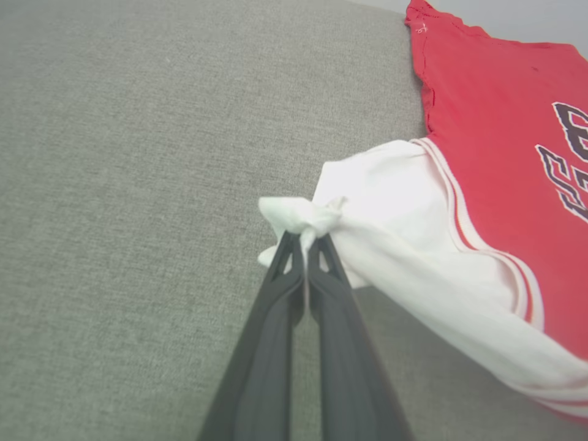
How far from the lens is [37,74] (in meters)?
0.21

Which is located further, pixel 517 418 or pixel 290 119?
pixel 290 119

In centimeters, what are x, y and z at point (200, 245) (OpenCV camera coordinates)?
(-4.7, 1.3, 15.7)

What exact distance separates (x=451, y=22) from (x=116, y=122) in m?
0.36

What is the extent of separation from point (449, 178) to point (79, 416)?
0.701ft

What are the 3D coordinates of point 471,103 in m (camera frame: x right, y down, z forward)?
(0.147, -0.097, 0.232)

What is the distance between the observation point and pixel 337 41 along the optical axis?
0.27 meters

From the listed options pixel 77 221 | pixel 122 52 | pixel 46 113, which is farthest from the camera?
pixel 122 52

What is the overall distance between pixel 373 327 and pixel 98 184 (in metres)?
0.16

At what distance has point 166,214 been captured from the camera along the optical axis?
6.42 inches

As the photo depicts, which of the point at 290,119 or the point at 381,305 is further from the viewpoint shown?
the point at 290,119

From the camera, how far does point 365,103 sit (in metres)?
0.22

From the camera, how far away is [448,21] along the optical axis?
321 mm

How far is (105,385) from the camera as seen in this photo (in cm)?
12.6

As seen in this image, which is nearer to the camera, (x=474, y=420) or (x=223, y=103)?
(x=474, y=420)

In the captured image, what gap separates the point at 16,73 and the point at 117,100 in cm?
8.7

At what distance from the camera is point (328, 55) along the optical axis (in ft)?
0.84

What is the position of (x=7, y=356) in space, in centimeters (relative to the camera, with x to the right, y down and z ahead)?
(-11.9, 5.7, 12.8)

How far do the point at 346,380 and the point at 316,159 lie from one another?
146mm

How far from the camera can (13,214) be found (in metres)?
0.16

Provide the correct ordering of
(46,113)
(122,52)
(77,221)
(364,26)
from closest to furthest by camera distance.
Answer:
(77,221)
(46,113)
(122,52)
(364,26)

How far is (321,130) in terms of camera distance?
200mm

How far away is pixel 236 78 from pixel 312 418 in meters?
0.22
